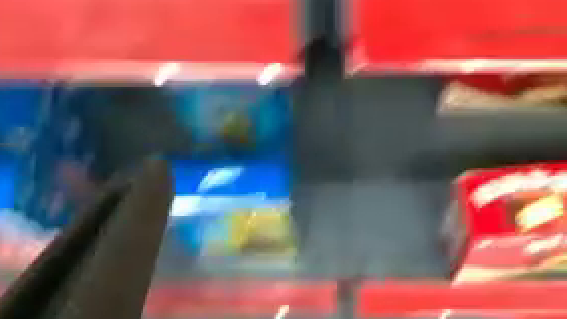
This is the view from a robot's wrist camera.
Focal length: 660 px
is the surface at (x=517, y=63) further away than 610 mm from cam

No.

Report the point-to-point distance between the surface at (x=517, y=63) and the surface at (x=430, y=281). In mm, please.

349 mm.

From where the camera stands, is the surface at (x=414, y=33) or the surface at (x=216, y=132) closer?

The surface at (x=414, y=33).

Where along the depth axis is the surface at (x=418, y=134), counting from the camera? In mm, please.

638 mm.

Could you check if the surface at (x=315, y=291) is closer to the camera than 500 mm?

No.

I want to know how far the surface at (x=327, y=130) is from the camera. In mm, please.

651 mm.

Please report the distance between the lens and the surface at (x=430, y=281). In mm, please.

576 mm.

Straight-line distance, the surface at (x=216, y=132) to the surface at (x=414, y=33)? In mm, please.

351 mm.

